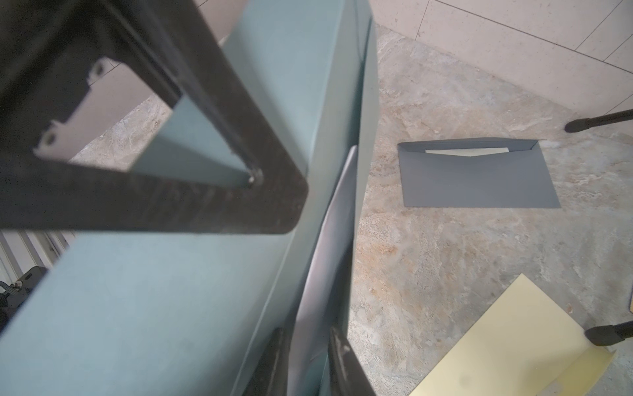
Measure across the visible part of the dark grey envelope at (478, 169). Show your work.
True size ≈ 11.5 cm
Opposite edges: (478, 207), (479, 137)
Apparent size = √((479 − 478)² + (207 − 137)²) = 70 px
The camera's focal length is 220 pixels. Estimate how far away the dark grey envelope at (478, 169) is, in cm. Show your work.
Depth = focal length × true size ÷ apparent size = 220 × 11.5 ÷ 70 = 36.1 cm
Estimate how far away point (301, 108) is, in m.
0.065
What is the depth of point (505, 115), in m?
0.388
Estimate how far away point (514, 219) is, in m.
0.326
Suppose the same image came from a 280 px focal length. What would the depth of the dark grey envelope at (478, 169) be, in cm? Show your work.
Depth = focal length × true size ÷ apparent size = 280 × 11.5 ÷ 70 = 46.0 cm
